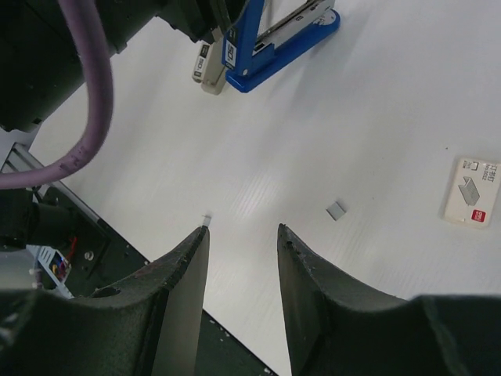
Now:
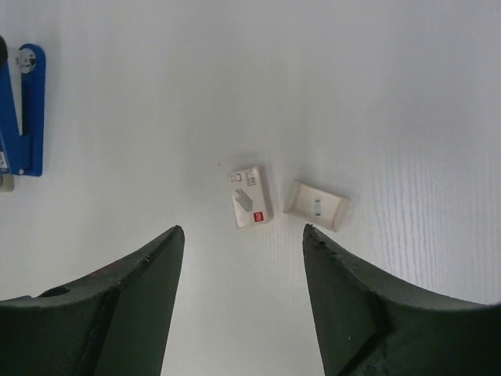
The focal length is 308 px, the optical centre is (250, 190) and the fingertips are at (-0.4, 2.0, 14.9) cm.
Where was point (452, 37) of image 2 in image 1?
out of view
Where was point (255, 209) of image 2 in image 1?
[478, 206]
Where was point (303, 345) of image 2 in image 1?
out of view
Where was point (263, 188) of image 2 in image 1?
[496, 190]
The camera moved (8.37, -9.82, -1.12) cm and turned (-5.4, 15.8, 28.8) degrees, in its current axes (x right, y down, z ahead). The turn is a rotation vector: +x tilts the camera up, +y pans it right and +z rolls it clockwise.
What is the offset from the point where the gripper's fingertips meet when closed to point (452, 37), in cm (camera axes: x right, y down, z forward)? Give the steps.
Match in image 1: out of view, so can't triangulate
Depth by eye ≈ 24.6 cm
Right of the camera ≈ 16.4 cm
Down from the camera ≈ -12.4 cm
From the fingertips = (right, down, depth) − fingertips = (16.4, -12.4, 24.6) − (-0.4, 2.0, 14.9) = (16.8, -14.4, 9.7) cm
If I closed now, would that point be between the fingertips? no
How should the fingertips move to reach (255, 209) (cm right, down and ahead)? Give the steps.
Match in image 1: (478, 206)
Lens distortion: small
Without the rotation = (478, 206) rotated by (5.4, -15.8, -28.8) degrees = (348, 99)
Disparity in y = 99 − 209 = -110 px
Pixels from centre = 99 − 190 = -91 px
Depth = (focal length × move down − pixels from centre × move ahead) / disparity = (308 × (-9.82) − (-91) × (-1.12)) / (-110) = (-3024.56 − 101.92) / (-110) = -3126.48 / (-110) = 28.4 cm
Right of the camera = (x − centre x) × depth / focal length = (255 − 250) × 28.4 / 308 = 0.5 cm
Down from the camera = (y − centre y) × depth / focal length = (209 − 190) × 28.4 / 308 = 1.8 cm
From the fingertips = (right, down, depth) − fingertips = (0.5, 1.8, 28.4) − (-0.4, 2.0, 14.9) = (0.9, -0.2, 13.5) cm
If I closed now, would that point be between the fingertips? no
